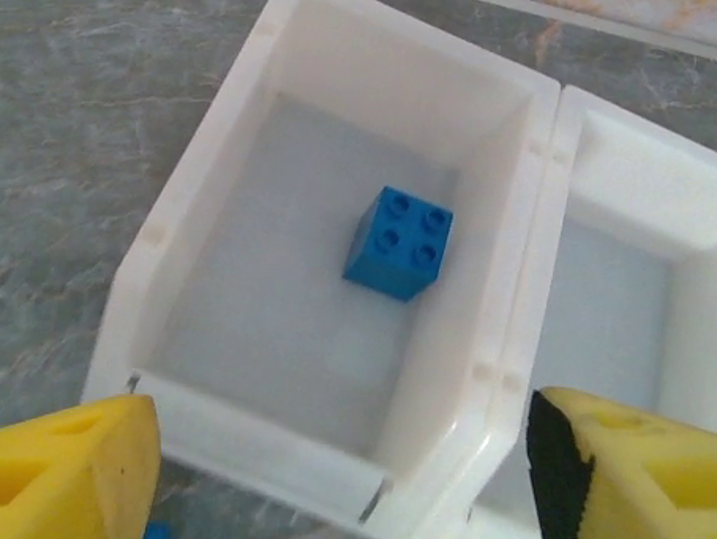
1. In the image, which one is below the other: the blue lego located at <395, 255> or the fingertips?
the fingertips
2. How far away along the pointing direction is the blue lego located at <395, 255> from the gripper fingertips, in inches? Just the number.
5.7
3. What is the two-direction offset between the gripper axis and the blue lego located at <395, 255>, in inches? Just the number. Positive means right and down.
(0.9, 2.3)
